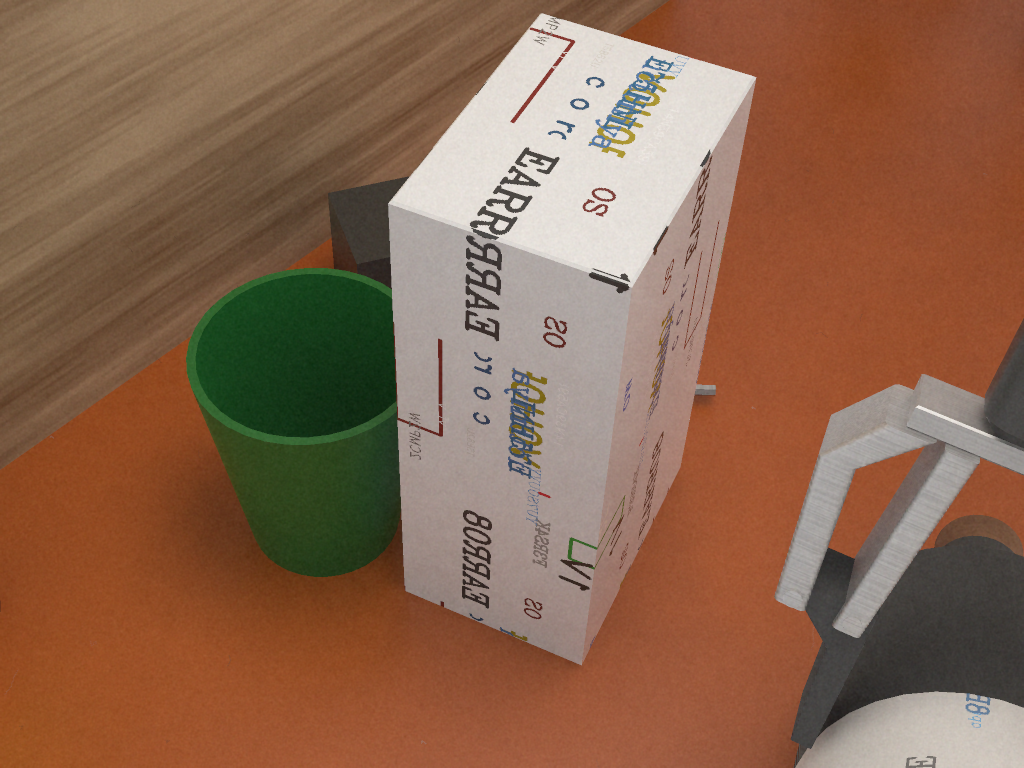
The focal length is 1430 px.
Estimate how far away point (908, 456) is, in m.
0.557
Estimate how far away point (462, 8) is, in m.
0.616
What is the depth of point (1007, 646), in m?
0.371
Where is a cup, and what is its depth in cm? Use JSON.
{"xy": [305, 385], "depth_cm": 51.8}
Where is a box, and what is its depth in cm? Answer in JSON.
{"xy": [556, 322], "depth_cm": 37.5}
